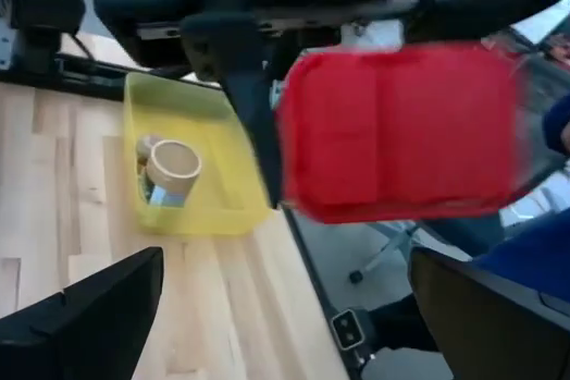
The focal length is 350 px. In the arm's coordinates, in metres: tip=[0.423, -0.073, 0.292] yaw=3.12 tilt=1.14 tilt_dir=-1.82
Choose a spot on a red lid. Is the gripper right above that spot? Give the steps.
Red lid: pixel (398, 119)
Where the gripper would land: (290, 260)
Offset right in the image ≈ 0.008 m
Offset up in the image ≈ 0.018 m
Image right, in the arm's axes = (cos(yaw), sin(yaw)) = (cos(3.12), sin(3.12)) = (-1.000, 0.022)
Image up, in the arm's axes = (-sin(yaw), cos(yaw)) = (-0.022, -1.000)
Move = offset right × image right + offset up × image up = 0.008 × (-1.000, 0.022) + 0.018 × (-0.022, -1.000) = (-0.008, -0.018) m
Target = tip + move = (0.423, -0.073) + (-0.008, -0.018) = (0.415, -0.091) m
Length of the move = √((-0.008)² + (-0.018)²) = 0.01970 m
Lined up (within 0.02 m)? 0.01970 < 0.02, so yes
